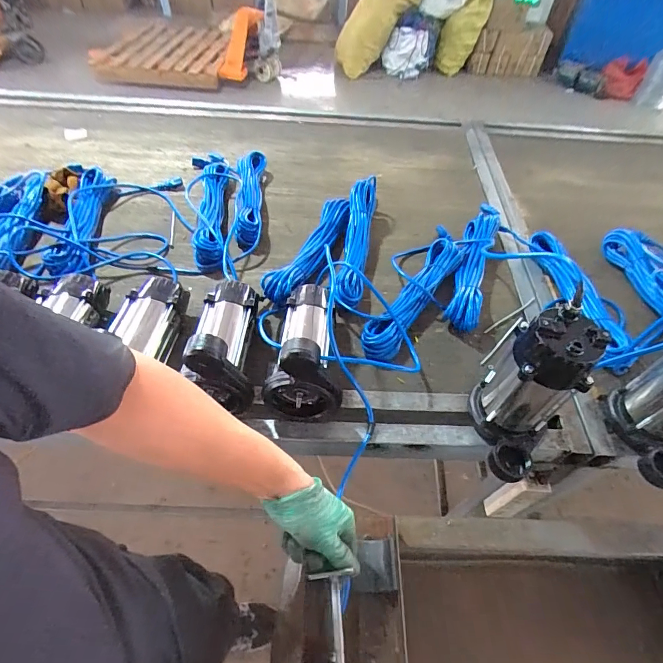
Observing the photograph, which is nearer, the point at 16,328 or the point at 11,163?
the point at 16,328

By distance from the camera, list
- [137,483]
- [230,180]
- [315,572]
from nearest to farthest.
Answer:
1. [315,572]
2. [230,180]
3. [137,483]

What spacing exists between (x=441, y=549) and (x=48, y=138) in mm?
1516

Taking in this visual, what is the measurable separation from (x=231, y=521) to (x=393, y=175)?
3.992 feet

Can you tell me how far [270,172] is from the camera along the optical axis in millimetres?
1127

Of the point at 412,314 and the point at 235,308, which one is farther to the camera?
the point at 412,314

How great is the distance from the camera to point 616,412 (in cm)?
67.2

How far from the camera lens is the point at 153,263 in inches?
33.91

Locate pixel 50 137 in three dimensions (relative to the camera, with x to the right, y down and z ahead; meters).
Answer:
(-0.873, -0.604, 1.240)

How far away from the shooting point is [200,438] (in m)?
0.424

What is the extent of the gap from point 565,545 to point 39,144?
160.9 centimetres

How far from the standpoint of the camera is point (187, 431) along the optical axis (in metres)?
0.418

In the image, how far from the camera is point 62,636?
0.753 feet

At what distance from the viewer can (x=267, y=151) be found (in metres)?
1.294

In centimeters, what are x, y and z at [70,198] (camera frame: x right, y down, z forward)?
(-62.6, -31.9, 95.5)

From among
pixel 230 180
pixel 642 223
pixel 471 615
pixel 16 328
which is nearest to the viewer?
pixel 16 328

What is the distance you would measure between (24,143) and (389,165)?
1.089 m

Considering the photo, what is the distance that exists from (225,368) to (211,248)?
38.2 cm

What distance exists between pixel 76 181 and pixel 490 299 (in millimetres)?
1061

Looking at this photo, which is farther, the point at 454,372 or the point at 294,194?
the point at 294,194

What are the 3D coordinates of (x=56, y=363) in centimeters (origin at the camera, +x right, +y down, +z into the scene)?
(-20.9, 2.4, 30.3)

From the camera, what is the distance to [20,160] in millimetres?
1136

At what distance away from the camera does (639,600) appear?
61.7 cm
